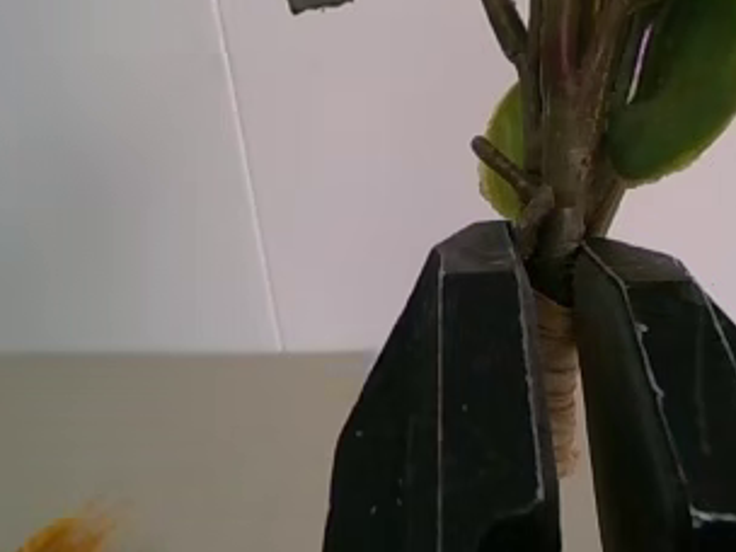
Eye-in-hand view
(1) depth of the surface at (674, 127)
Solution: 98mm
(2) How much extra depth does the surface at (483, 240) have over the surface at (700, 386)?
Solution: 26mm
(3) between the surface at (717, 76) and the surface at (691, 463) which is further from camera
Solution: The surface at (717, 76)
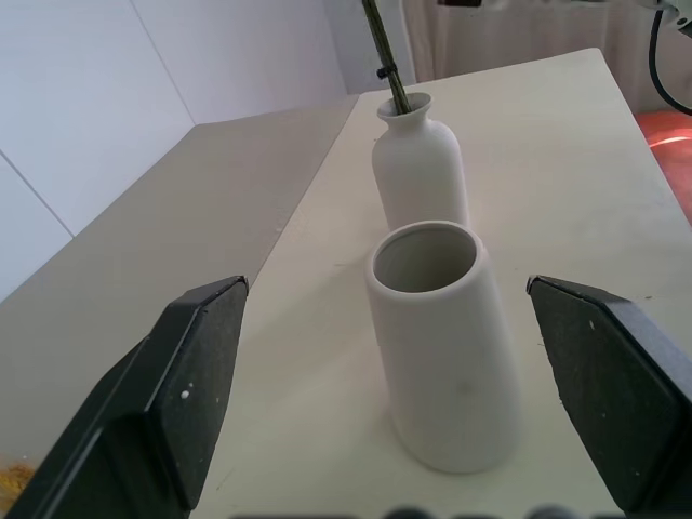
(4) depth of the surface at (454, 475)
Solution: 247mm
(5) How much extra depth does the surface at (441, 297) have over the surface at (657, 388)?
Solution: 111mm
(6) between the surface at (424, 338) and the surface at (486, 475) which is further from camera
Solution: The surface at (486, 475)
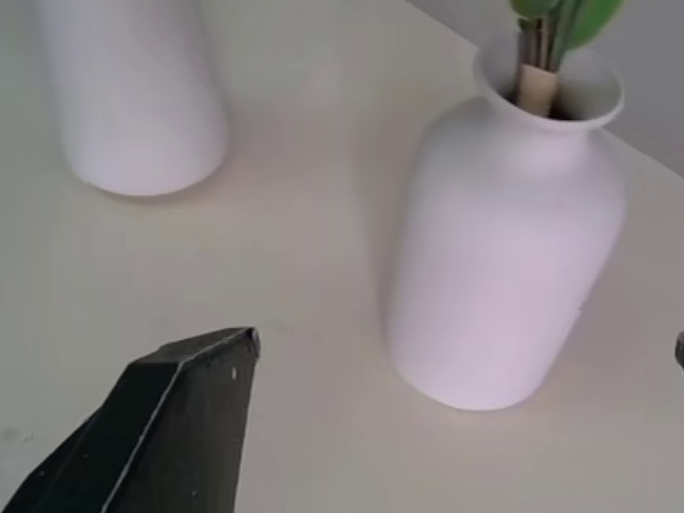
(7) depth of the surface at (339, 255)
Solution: 344mm
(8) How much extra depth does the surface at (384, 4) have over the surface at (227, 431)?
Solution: 408mm
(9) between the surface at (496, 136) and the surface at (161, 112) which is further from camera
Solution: The surface at (161, 112)
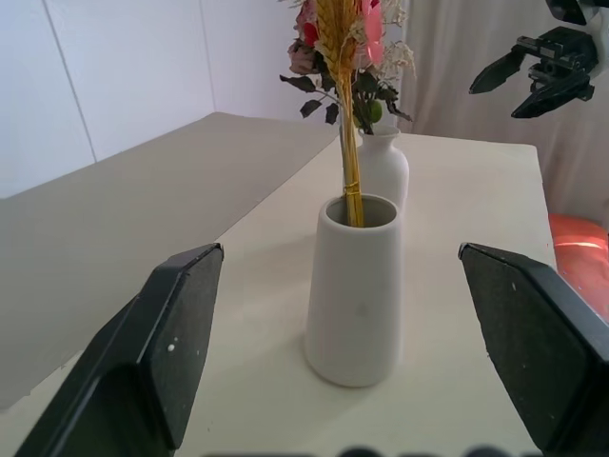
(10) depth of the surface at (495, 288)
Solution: 86mm
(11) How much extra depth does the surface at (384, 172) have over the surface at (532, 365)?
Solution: 340mm
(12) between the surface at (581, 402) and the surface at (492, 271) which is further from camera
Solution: The surface at (492, 271)
